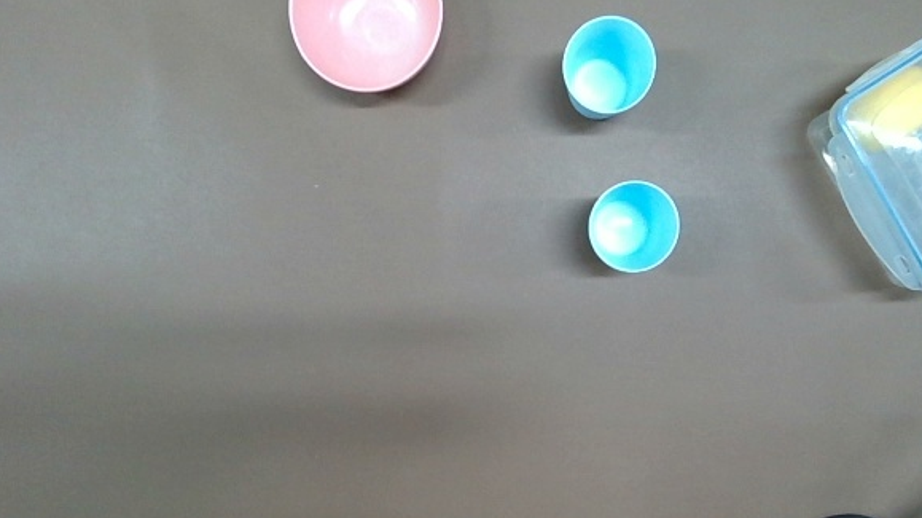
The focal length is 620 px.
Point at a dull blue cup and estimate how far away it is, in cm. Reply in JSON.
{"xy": [609, 61], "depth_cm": 57.9}
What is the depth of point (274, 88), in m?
0.60
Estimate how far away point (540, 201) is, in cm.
60.5
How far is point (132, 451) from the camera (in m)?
0.66
